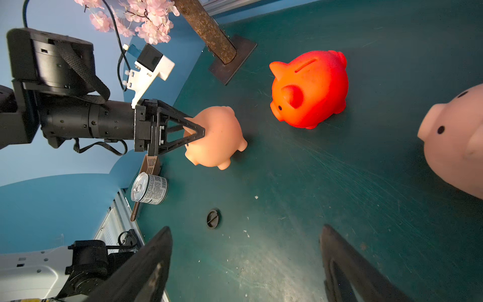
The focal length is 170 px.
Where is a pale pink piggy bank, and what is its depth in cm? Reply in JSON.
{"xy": [210, 151], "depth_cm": 31.5}
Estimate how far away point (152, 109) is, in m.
0.269
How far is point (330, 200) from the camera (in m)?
0.255
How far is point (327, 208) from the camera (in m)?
0.254
